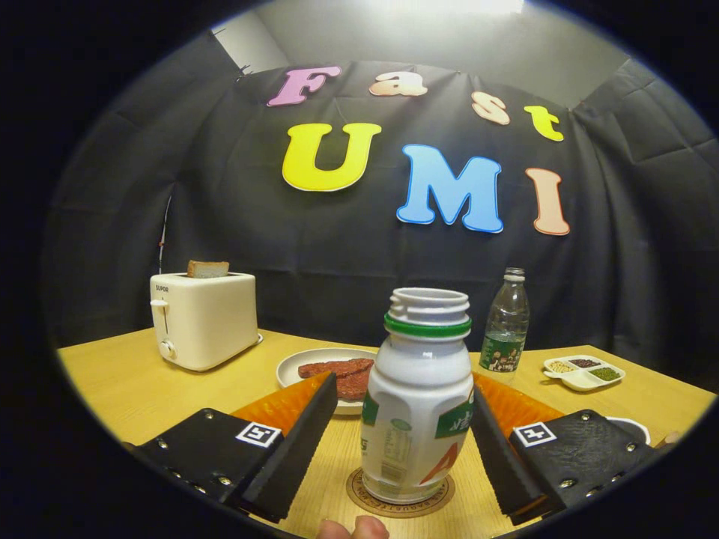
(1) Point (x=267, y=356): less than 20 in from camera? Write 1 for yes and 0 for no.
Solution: 1
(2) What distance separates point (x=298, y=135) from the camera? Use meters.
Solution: Approximately 0.723 m
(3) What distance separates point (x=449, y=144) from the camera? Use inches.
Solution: Approximately 26.9 in
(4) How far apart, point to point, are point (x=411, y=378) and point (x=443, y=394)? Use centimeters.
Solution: Approximately 1.6 cm
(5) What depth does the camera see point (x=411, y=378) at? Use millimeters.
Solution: Approximately 88 mm
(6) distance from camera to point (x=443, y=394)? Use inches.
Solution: Approximately 3.3 in
